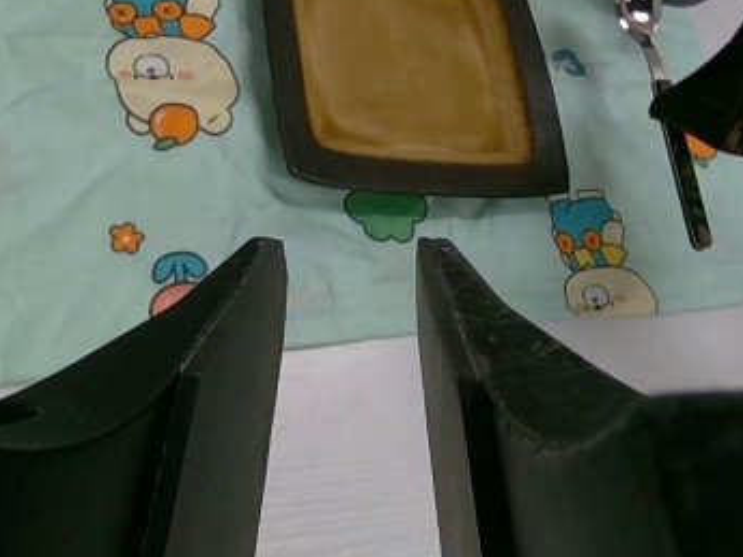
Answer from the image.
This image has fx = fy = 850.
* **the plate at (403, 41) left/right of gripper:** Right.
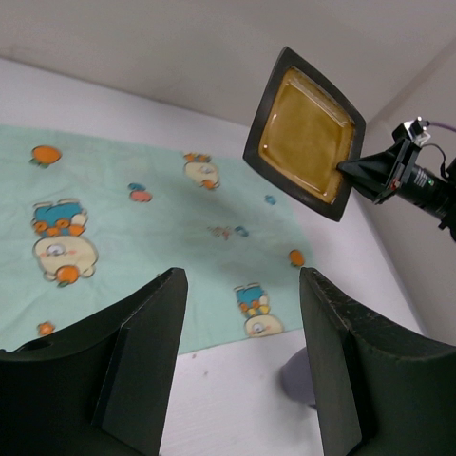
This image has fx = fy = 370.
* **the cloth at (66, 220) left/right of gripper:** Left.
